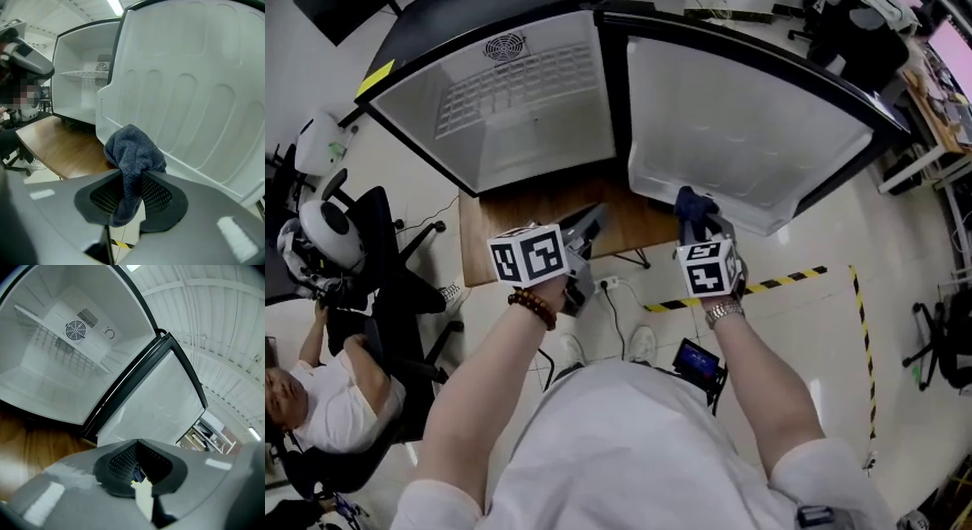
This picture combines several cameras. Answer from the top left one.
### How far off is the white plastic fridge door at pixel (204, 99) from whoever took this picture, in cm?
8.9 cm

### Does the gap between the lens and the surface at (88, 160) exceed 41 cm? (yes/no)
no

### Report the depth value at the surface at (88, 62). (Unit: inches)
15.8 in

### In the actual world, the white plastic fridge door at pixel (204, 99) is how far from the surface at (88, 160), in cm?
30.3 cm

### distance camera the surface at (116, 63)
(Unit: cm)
16.4 cm

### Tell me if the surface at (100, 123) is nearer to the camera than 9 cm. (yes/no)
no

